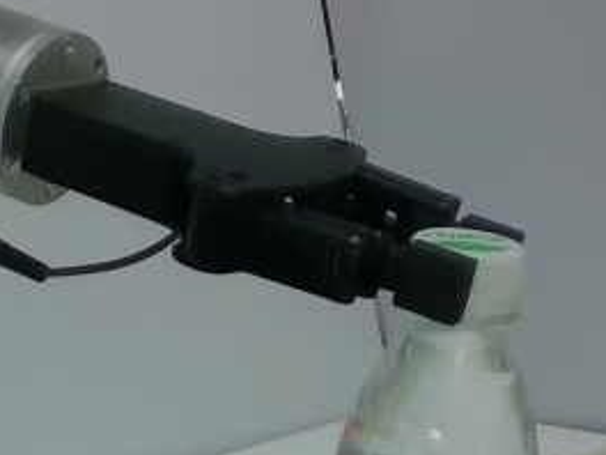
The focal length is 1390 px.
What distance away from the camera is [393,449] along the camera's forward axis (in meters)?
0.389

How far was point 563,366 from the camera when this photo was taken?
865 millimetres

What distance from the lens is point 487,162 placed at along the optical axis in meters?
0.888

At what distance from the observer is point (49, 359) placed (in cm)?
90.4

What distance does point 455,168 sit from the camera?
0.916 m

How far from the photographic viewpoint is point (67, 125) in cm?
41.2

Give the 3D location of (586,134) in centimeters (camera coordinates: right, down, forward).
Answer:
(16.1, -5.2, 81.0)

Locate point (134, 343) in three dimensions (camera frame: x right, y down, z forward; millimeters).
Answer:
(-114, 78, 932)

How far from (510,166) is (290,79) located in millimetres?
192

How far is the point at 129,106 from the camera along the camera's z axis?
0.419 meters

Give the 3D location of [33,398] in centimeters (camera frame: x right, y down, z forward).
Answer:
(-17.7, 11.2, 89.9)

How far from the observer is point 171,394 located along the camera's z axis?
3.097ft

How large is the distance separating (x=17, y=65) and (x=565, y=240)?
491 mm

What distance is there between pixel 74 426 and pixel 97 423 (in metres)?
0.016

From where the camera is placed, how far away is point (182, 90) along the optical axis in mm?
949

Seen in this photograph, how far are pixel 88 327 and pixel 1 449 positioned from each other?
0.098 metres
